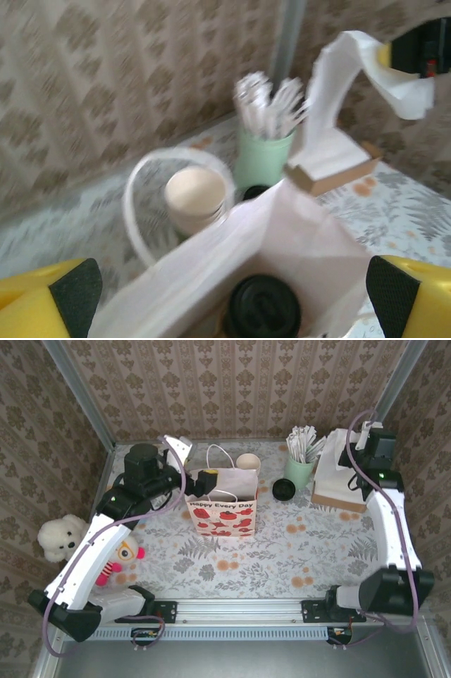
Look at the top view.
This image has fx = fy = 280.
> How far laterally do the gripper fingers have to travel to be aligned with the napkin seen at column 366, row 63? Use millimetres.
right by 201 mm
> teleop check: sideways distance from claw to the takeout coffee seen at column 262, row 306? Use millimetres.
right by 38 mm
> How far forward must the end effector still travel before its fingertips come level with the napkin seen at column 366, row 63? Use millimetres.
360 mm
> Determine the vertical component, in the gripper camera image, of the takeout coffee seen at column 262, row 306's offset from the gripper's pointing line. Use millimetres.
down by 213 mm
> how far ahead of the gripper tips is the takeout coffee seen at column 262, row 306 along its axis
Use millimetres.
149 mm
